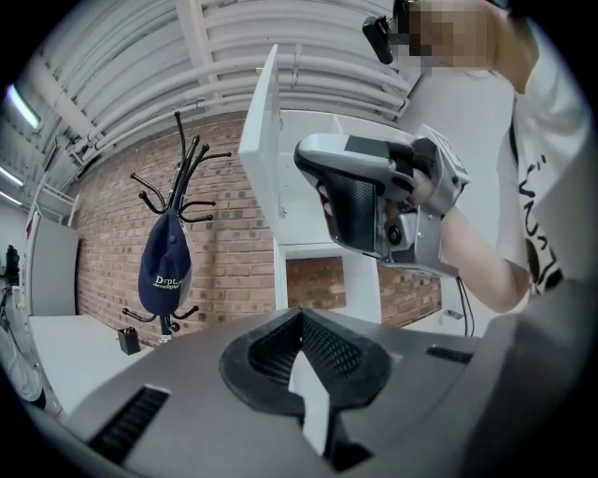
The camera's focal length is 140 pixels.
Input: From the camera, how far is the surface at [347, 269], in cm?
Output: 56.8
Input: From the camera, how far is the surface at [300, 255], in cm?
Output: 48.7
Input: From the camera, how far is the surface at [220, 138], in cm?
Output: 86.1
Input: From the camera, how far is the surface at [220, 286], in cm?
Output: 61.3
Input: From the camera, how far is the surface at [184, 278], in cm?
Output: 33.2
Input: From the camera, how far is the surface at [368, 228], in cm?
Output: 13.3
